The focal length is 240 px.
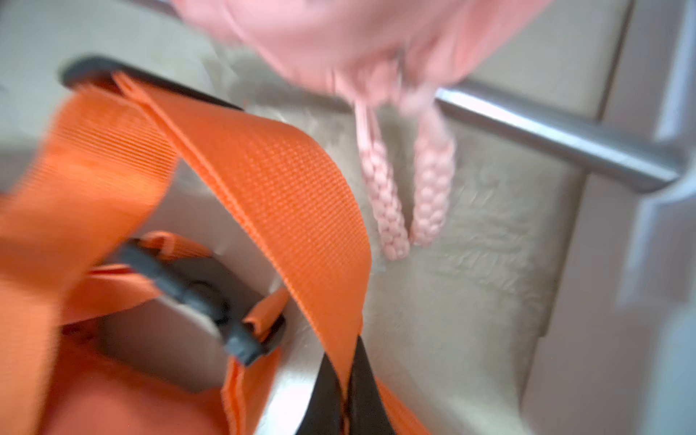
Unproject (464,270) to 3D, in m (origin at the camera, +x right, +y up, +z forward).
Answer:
(0.062, -0.027, 0.127)

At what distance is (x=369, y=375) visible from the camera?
74 mm

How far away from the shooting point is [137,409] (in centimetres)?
9.7

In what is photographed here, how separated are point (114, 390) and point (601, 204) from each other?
0.223 metres

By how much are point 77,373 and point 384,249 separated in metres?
0.142

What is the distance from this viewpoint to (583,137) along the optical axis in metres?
0.099

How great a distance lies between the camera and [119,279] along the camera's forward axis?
0.102m

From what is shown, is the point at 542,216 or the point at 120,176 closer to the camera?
the point at 120,176

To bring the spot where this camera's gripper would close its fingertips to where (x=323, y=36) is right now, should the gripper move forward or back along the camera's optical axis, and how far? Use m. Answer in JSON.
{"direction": "back", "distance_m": 0.042}

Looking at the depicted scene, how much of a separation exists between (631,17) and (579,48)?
24 mm

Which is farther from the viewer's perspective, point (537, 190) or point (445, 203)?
point (537, 190)

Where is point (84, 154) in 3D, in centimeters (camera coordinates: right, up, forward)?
(-10.2, 2.2, 9.6)

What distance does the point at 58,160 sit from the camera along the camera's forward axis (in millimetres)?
94

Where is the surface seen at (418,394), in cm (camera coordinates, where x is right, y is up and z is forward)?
(3.8, -8.4, 12.2)

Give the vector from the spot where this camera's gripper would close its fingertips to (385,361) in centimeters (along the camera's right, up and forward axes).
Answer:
(2.0, -1.9, 2.9)

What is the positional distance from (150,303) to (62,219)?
52 mm

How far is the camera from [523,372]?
4.78 inches

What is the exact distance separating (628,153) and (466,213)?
62 mm

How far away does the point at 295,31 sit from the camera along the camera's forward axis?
5.3 cm

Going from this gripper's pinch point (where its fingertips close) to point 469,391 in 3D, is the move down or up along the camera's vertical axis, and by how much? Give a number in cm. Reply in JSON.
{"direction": "down", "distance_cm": 3.1}

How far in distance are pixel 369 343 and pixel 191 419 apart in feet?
0.268

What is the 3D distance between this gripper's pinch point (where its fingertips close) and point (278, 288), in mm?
49

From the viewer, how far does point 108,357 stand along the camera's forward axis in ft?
0.406

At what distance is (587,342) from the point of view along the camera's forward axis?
0.100 metres

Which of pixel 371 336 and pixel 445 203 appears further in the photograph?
pixel 371 336
